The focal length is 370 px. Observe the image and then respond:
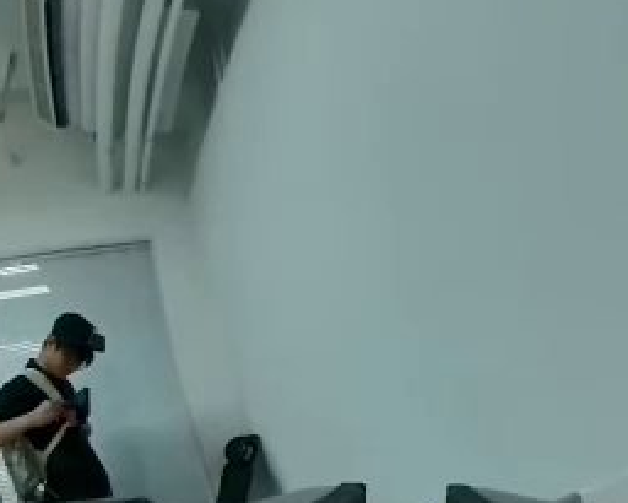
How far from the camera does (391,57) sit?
65.7 centimetres

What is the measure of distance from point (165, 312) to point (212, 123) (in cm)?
113.9

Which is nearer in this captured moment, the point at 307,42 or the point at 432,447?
the point at 432,447

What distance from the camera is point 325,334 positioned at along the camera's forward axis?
1.001m

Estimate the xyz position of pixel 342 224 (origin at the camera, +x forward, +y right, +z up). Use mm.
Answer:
(861, 63, 63)

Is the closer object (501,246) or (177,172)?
(501,246)

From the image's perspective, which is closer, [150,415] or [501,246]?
[501,246]

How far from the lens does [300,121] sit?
101.1 centimetres

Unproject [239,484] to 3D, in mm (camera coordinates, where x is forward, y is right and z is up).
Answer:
(1756, -441, -1196)

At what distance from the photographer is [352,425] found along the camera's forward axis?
3.031 feet

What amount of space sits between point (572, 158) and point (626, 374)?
0.898 feet

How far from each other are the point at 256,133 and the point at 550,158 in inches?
42.55

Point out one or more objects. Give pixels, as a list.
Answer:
- person [50,408]

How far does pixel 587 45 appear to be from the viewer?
34.4 cm

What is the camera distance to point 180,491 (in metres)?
2.009

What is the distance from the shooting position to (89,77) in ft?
5.387

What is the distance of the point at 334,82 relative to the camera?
2.755 feet

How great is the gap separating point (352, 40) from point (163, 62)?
1154 mm
